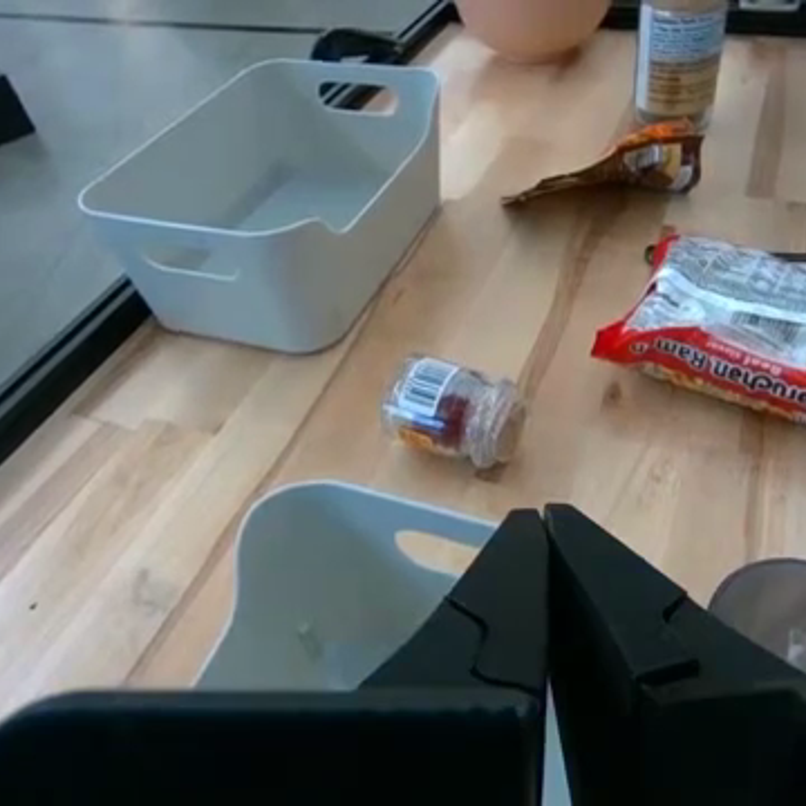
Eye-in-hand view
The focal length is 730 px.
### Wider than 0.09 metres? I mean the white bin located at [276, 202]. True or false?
true

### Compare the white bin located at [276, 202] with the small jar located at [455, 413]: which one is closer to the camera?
small jar

